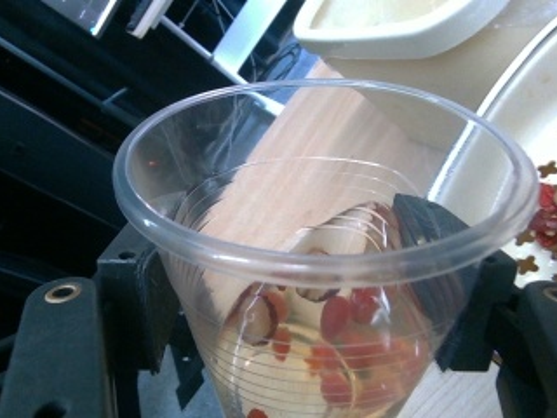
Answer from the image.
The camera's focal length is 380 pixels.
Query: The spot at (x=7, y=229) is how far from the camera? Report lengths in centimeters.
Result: 119
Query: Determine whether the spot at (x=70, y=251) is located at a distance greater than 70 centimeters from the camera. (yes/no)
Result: Yes.
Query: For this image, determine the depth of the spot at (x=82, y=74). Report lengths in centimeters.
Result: 180
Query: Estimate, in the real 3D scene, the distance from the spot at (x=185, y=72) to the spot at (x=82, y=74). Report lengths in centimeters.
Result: 51
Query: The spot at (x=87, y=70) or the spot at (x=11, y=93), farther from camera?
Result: spot at (x=87, y=70)
